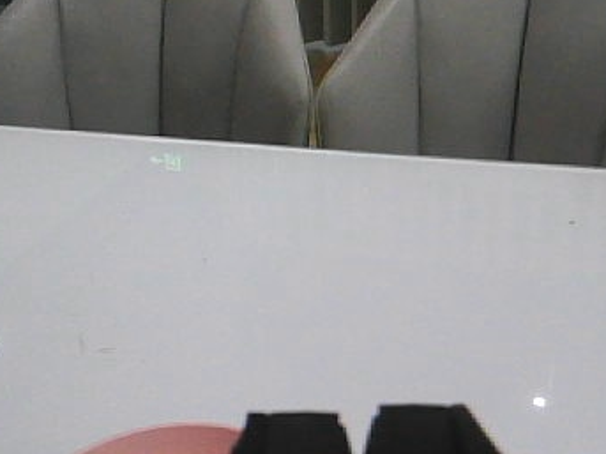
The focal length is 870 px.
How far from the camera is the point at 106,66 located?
1.247m

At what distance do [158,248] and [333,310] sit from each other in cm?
17.7

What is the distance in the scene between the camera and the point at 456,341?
0.584 metres

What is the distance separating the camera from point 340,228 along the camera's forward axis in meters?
0.746

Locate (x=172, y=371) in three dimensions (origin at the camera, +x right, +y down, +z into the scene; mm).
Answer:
(-84, 93, 563)

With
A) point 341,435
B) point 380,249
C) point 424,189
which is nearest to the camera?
point 341,435

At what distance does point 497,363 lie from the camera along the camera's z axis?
0.559 metres

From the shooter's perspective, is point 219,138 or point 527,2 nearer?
point 527,2

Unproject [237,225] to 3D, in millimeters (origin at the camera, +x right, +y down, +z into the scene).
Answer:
(-57, -1, 760)

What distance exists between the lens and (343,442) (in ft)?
0.332

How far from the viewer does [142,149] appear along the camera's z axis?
93.4cm

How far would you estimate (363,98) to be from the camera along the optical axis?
1.104 m

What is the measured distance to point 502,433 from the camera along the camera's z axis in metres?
0.495

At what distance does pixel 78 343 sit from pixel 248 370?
0.400 ft

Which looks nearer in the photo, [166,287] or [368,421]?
[368,421]

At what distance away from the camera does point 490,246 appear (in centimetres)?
70.7

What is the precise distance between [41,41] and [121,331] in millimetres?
730

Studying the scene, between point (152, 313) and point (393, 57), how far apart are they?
605 millimetres

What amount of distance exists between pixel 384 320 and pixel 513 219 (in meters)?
0.202

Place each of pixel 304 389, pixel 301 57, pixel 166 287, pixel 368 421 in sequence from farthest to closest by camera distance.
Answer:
pixel 301 57, pixel 166 287, pixel 304 389, pixel 368 421

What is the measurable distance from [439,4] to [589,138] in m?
0.258

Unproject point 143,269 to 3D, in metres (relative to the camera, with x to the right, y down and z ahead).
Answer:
(-0.125, 0.033, 0.691)

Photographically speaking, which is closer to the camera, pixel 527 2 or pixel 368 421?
pixel 368 421
